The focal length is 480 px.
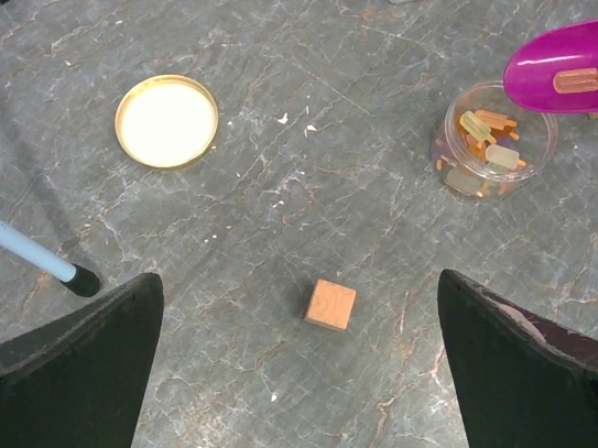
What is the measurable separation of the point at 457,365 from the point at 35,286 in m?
0.346

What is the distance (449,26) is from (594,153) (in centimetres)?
17.5

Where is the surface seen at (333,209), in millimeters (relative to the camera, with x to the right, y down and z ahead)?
(28, -12, 395)

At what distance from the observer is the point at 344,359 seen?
36.3cm

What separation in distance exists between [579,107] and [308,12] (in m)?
0.254

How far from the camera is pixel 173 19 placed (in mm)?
438

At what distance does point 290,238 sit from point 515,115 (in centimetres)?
22.8

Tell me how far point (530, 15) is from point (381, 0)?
145 millimetres

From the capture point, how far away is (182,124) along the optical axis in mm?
407

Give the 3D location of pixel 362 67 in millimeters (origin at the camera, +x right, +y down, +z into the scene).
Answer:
(58, -142, 431)

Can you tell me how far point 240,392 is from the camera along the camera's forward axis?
354mm

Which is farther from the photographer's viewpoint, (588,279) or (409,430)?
(588,279)

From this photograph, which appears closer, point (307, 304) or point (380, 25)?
point (307, 304)

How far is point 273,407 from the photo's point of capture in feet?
1.156

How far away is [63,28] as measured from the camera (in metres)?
0.431

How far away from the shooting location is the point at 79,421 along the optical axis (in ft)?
0.305

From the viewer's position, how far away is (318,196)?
1.304ft

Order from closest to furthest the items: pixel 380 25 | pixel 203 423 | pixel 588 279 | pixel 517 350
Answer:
pixel 517 350
pixel 203 423
pixel 588 279
pixel 380 25

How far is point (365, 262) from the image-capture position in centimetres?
38.4

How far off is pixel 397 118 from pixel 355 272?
144mm

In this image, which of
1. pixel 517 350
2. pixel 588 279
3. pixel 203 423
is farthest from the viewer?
pixel 588 279

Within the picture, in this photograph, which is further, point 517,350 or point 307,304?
point 307,304

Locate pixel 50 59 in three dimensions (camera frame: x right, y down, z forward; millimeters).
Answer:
(-221, -146, 423)
